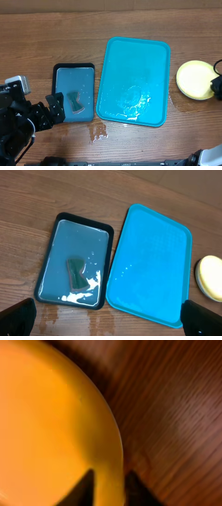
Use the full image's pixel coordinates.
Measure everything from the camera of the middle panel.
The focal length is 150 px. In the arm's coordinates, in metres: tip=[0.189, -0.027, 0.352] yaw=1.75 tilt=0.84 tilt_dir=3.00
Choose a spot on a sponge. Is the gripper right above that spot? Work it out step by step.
Sponge: at (76, 273)
Where the gripper would land: (65, 305)
Error right in the picture ≈ 0.025 m
Error up in the picture ≈ 0.090 m
Picture right, in the arm's axes = (cos(yaw), sin(yaw)) = (cos(1.75), sin(1.75)) = (-0.178, 0.984)
Picture up, in the arm's axes = (-sin(yaw), cos(yaw)) = (-0.984, -0.178)
Move = error right × picture right + error up × picture up = 0.025 × (-0.178, 0.984) + 0.090 × (-0.984, -0.178) = (-0.093, 0.009) m
Goal = tip + move = (0.189, -0.027) + (-0.093, 0.009) = (0.096, -0.018) m
Length of the move = √((-0.093)² + 0.009²) = 0.093 m
Lined up (within 0.02 m)? 0.093 ≥ 0.02, so no
